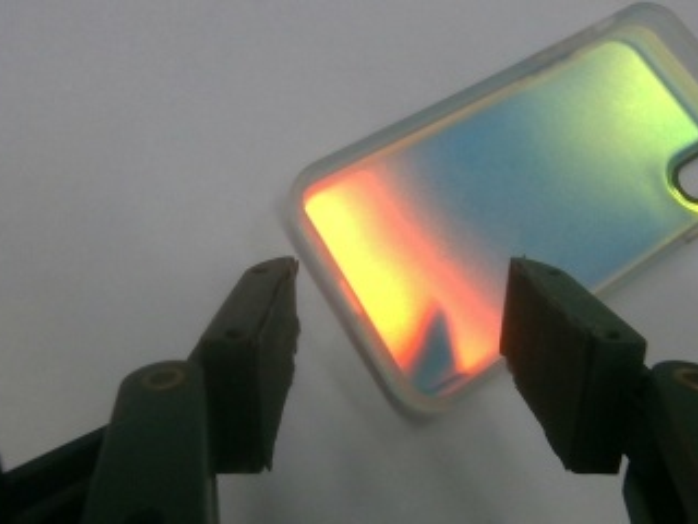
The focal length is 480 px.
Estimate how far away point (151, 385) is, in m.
0.064
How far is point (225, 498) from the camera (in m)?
0.118
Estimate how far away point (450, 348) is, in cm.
13.2
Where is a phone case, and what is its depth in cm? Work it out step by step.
Position in the image: (535, 169)
Opposite edges: (469, 89), (602, 288)
Size in pixels = sqrt((602 - 469)**2 + (288 - 89)**2) = 239 px
True size ~ 7.5 cm
Depth = focal length * true size / size in pixels = 480 * 7.5 / 239 = 15.1 cm
